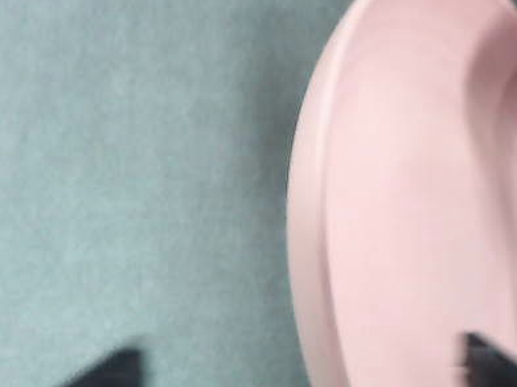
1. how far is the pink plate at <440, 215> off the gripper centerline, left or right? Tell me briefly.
Looks like 5.3 centimeters to the right.
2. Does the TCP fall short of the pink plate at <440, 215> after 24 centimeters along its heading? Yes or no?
No.
